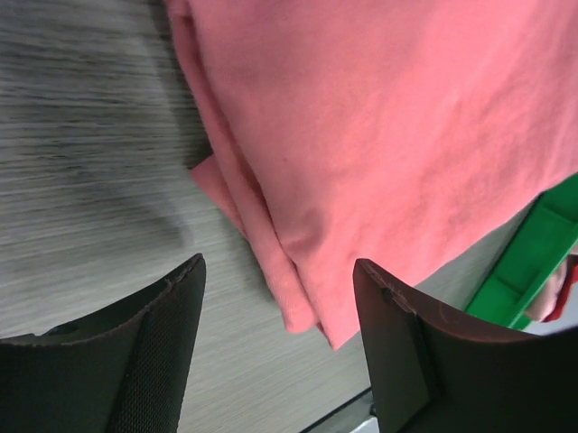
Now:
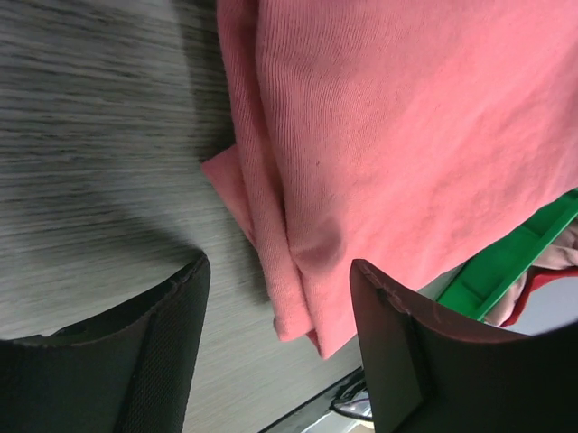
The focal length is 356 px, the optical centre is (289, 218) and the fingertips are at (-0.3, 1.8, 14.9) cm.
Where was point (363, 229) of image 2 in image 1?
[351, 220]
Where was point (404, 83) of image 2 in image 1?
[354, 82]
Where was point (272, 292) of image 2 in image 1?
[270, 284]
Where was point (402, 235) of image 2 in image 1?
[395, 225]
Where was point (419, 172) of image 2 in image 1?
[401, 163]
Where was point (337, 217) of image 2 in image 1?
[318, 209]
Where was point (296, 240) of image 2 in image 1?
[282, 233]
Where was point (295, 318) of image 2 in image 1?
[297, 308]
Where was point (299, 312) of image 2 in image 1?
[299, 302]
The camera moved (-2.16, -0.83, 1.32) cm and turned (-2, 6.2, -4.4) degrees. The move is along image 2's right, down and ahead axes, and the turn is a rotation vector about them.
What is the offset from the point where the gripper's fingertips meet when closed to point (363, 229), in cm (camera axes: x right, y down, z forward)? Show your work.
In image 1: (351, 220)
Lens distortion: small
With the camera's turn undone = (351, 220) rotated by (2, -6.2, 4.4) degrees = (312, 211)
Disparity in x = 312 - 363 = -51 px
Pixels from centre = 312 - 289 = 23 px
Depth = (focal length * move right - pixels from centre * move ahead) / disparity = (356 * (-2.16) - 23 * 1.32) / (-51) = (-768.96 - 30.36) / (-51) = -799.32 / (-51) = 15.7 cm
Right of the camera = (x - centre x) * depth / focal length = (363 - 289) * 15.7 / 356 = 3.3 cm
Down from the camera = (y - centre y) * depth / focal length = (229 - 218) * 15.7 / 356 = 0.5 cm
Offset = (right, down, depth) - fingertips = (3.3, 0.5, 15.7) - (-0.3, 1.8, 14.9) = (3.6, -1.3, 0.8) cm
Between the fingers? maybe
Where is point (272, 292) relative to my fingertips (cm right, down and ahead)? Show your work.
In image 1: (270, 284)
Lens distortion: small
With the camera's turn undone = (270, 284) rotated by (2, -6.2, 4.4) degrees = (227, 269)
Disparity in x = 227 - 272 = -45 px
Pixels from centre = 227 - 289 = -62 px
Depth = (focal length * move right - pixels from centre * move ahead) / disparity = (356 * (-2.16) - (-62) * 1.32) / (-45) = (-768.96 - (-81.84)) / (-45) = -687.12 / (-45) = 15.3 cm
Right of the camera = (x - centre x) * depth / focal length = (272 - 289) * 15.3 / 356 = -0.7 cm
Down from the camera = (y - centre y) * depth / focal length = (292 - 218) * 15.3 / 356 = 3.2 cm
Offset = (right, down, depth) - fingertips = (-0.7, 3.2, 15.3) - (-0.3, 1.8, 14.9) = (-0.4, 1.4, 0.4) cm
Between the fingers? maybe
